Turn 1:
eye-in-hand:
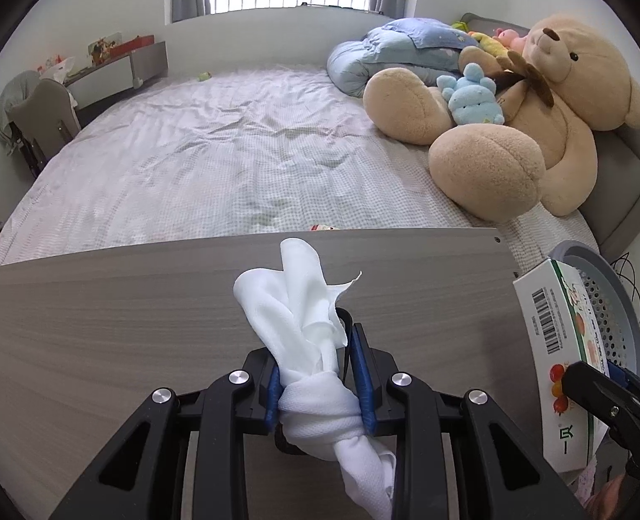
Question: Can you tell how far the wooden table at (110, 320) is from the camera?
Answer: I'd say 14.6 cm.

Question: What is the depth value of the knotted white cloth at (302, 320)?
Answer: About 10.2 cm.

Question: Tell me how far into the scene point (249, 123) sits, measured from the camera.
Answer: Somewhere near 56.2 cm.

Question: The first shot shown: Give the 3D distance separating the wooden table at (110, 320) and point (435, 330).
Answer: 24.5 cm

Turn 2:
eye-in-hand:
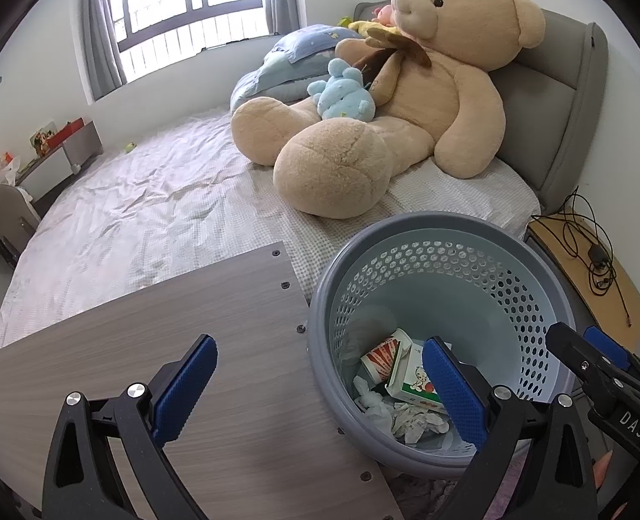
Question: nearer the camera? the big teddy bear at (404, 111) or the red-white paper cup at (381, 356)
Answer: The red-white paper cup, it seems.

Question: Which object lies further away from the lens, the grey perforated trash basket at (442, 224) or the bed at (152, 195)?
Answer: The bed is the more distant one.

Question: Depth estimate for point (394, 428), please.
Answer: 29.7 cm.

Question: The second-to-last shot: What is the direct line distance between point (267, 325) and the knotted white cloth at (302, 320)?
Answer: Just about 1.5 cm.

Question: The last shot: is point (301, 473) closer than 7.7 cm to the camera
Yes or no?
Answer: no

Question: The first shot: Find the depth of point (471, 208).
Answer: Point (471, 208) sits about 38.1 cm away.

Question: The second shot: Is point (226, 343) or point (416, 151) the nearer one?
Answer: point (226, 343)

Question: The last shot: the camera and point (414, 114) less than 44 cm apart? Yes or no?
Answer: no

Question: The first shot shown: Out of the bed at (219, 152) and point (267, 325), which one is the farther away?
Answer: It would be the bed at (219, 152).

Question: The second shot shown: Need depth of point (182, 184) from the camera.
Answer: Looks like 63.0 cm.

